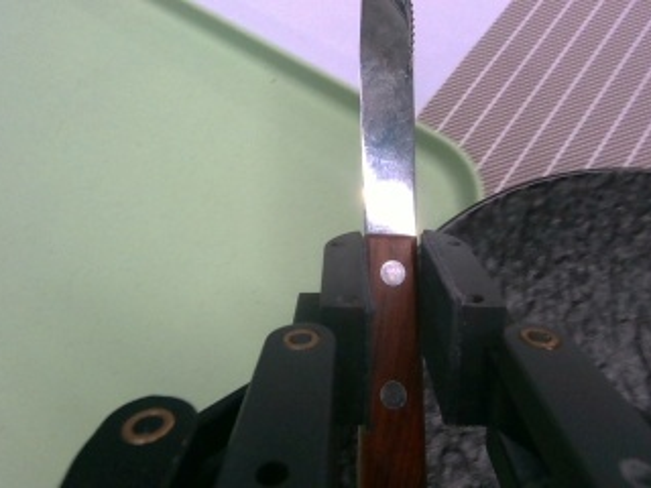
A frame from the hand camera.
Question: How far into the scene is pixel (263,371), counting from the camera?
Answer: 2.5 inches

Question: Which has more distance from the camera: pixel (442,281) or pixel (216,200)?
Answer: Pixel (216,200)

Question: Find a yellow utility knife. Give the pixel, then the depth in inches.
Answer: No yellow utility knife in this image

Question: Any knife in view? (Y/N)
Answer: Y

